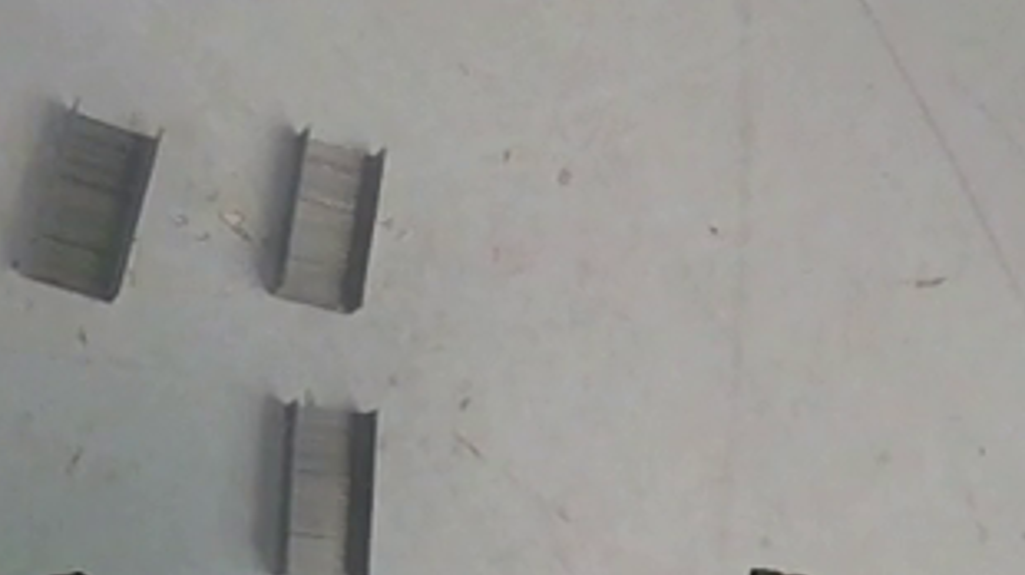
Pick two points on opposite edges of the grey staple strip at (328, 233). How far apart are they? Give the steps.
True size ~ 2.5 cm
Edges: (317, 305), (342, 148)
Size in the image = sqrt((342 - 317)**2 + (305 - 148)**2) = 159 px
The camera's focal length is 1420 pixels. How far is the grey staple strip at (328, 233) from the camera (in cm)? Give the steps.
Distance from the camera = focal length * true size / size in the image = 1420 * 2.5 / 159 = 22.3 cm
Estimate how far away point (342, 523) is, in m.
0.213
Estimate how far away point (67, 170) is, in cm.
20.5
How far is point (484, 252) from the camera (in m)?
0.229
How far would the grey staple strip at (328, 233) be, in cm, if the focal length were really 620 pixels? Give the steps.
Distance from the camera = focal length * true size / size in the image = 620 * 2.5 / 159 = 9.7 cm
